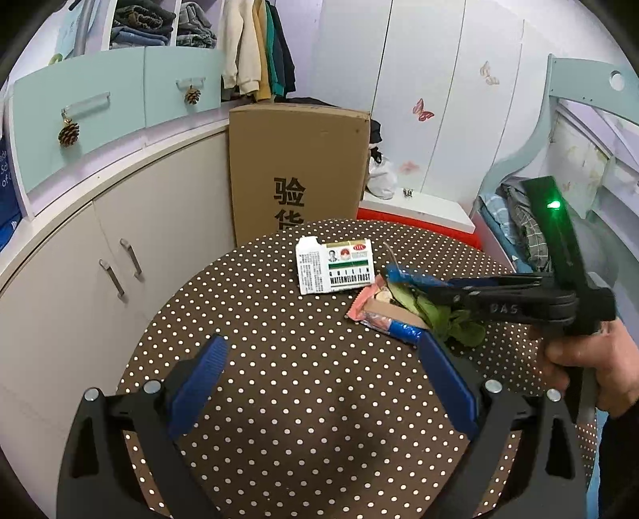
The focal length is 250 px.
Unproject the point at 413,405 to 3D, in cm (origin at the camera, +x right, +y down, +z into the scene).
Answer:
(7.6, 11.4, 16.8)

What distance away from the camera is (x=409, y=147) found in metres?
1.230

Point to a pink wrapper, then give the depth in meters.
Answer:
(359, 304), 0.231 meters

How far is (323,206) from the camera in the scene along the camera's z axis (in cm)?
79.4

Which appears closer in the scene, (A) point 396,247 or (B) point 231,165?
(A) point 396,247

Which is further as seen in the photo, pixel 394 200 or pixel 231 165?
pixel 394 200

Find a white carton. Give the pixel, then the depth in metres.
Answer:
[334,265], 0.246 metres

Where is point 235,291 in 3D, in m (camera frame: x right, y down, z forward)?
(-0.088, 0.026, 0.244)

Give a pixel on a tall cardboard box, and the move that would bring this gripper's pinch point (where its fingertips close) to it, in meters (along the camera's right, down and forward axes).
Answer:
(298, 167), offset (-0.071, -0.342, 0.587)

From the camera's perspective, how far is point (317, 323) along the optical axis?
0.226m

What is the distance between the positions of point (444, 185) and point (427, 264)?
1.282 metres

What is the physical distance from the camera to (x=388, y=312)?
21.8 cm

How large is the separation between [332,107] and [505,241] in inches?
41.12

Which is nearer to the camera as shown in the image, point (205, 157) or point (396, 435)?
point (396, 435)

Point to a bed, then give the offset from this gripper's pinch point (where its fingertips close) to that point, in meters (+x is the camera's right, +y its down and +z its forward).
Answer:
[515,223], offset (1.021, -0.261, 0.844)

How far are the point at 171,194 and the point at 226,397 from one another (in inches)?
22.11

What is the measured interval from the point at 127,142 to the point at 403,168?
1355mm

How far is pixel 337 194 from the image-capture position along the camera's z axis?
760mm

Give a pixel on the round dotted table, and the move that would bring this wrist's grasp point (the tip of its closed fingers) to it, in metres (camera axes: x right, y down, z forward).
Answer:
[280, 359], offset (-0.034, 0.043, 0.063)

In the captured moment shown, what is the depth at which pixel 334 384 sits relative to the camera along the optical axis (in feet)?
0.593

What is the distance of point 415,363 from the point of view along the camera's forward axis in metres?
0.200

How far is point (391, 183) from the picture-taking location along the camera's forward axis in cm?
118.2
